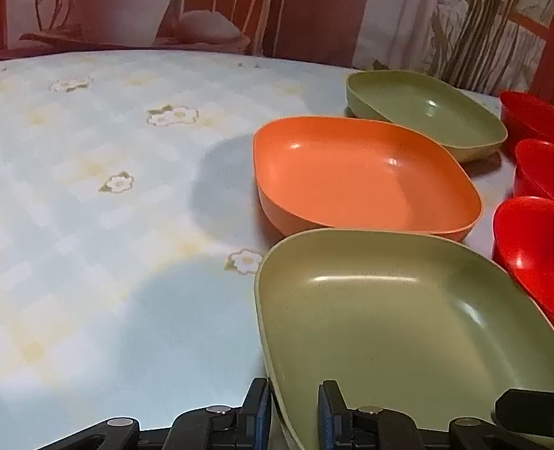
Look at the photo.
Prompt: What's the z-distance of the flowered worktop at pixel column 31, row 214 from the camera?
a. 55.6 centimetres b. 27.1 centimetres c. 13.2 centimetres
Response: b

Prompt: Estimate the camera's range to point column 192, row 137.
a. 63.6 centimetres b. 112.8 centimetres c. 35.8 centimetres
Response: c

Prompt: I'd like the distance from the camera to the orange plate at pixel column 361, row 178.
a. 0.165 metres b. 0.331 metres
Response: b

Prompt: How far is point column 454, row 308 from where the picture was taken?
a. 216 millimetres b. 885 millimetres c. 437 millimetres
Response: a

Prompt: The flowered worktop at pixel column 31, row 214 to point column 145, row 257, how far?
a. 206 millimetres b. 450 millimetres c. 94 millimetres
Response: c

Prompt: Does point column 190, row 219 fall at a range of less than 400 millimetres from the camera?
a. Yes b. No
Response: a

